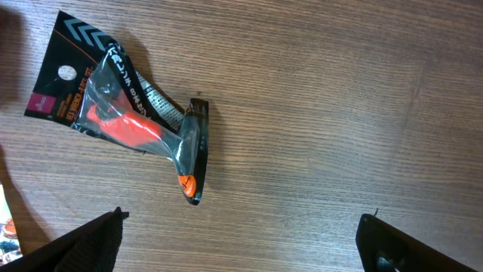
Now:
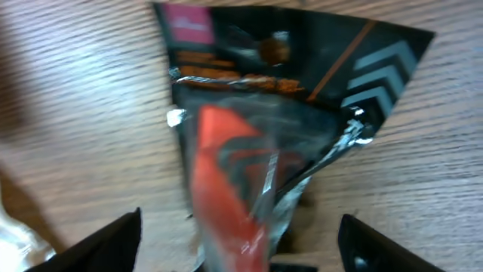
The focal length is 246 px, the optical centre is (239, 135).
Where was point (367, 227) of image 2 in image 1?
on the gripper
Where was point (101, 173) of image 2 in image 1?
[60, 144]
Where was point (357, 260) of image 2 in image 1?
on the gripper
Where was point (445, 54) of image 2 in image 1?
[253, 135]
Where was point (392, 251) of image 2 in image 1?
on the gripper
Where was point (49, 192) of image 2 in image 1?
[15, 146]
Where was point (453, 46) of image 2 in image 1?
[257, 133]
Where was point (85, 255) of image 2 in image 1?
on the gripper
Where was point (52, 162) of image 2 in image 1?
[27, 129]
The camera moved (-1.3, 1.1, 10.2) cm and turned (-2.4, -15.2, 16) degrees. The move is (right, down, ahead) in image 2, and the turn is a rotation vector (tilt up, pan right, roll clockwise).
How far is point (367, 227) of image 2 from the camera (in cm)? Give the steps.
Match in image 1: it moves with the camera, so can't triangulate
Depth by eye ≈ 7.9 cm
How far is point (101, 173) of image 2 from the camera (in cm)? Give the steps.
Match in image 1: (60, 144)
Lens distortion: small
Without the rotation = (60, 144) rotated by (2.4, 15.2, -16) degrees = (152, 167)
Parallax in x = 152 - 101 = 51 px
Pixels from centre = 152 - 239 = -87 px
Depth = (focal length · move right - pixels from centre · move ahead) / parallax = (246 · (-1.3) - (-87) · 10.2) / 51 = (-319.8 - (-887.4)) / 51 = 567.6 / 51 = 11.1 cm
